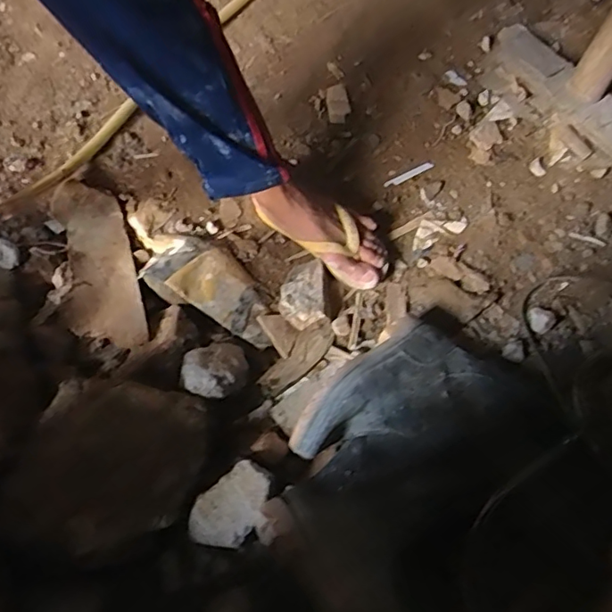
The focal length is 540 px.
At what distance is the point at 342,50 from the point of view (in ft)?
3.447

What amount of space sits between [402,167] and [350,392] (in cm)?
47.1

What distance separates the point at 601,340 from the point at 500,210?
0.856 ft

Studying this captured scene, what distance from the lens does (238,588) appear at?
66.3 cm

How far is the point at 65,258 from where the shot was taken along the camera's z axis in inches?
32.37

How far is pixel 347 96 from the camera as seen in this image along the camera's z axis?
1.004 m

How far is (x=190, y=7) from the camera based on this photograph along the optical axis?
0.572 meters

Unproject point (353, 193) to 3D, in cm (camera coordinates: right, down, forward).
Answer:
(8.2, -19.3, 92.6)

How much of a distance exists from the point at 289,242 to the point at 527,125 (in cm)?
50.6

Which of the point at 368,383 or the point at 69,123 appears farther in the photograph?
the point at 69,123

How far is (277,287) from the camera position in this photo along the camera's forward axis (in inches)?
32.95

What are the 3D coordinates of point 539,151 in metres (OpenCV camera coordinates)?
(0.420, -0.279, 0.975)

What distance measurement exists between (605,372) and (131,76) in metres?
0.727

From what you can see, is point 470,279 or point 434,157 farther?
point 434,157

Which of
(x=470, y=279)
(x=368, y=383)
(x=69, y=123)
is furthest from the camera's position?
(x=69, y=123)

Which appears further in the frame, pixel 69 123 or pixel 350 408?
pixel 69 123

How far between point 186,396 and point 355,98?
2.139 feet

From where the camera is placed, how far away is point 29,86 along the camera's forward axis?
0.960 metres

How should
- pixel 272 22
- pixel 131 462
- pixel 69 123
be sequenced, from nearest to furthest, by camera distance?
1. pixel 131 462
2. pixel 69 123
3. pixel 272 22

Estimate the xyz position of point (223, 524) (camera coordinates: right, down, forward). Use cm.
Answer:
(-10.0, 26.4, 65.5)

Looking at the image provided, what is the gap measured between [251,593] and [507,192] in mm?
740

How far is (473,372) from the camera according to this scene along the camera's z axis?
0.730 m

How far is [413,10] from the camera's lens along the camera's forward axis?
3.653ft
